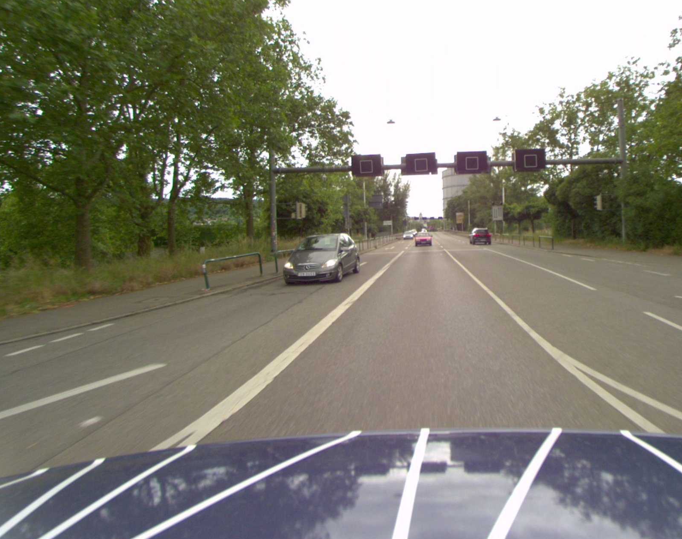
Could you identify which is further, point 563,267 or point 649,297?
point 563,267

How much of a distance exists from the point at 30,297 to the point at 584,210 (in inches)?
1068

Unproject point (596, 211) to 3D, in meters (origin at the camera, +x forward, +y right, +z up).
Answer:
(22.92, 17.12, 3.80)

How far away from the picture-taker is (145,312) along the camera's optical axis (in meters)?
10.6

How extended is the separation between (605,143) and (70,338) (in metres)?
31.0

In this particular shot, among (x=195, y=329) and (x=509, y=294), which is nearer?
(x=195, y=329)

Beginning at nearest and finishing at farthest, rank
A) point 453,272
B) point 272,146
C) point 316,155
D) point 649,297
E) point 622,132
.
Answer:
point 649,297 < point 453,272 < point 272,146 < point 622,132 < point 316,155

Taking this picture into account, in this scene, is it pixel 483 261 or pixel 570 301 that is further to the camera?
pixel 483 261

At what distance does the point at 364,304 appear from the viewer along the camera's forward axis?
30.4ft

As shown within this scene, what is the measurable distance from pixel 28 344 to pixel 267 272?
990cm

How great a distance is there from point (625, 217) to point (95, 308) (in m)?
24.4

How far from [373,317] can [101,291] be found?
8.40 meters

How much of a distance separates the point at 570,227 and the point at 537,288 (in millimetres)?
24860

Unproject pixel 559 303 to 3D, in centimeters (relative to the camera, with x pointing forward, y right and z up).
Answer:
(785, 482, -78)

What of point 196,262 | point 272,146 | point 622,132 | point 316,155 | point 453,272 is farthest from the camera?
point 316,155

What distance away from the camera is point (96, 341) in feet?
27.0

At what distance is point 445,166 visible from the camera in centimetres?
2211

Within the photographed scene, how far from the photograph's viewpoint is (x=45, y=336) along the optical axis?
9020 mm

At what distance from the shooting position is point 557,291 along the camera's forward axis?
9.33 meters

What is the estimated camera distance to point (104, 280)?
1520 centimetres

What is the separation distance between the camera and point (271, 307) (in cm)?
992

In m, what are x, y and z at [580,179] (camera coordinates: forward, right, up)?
(23.41, 16.36, 6.10)

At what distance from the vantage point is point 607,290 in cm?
906
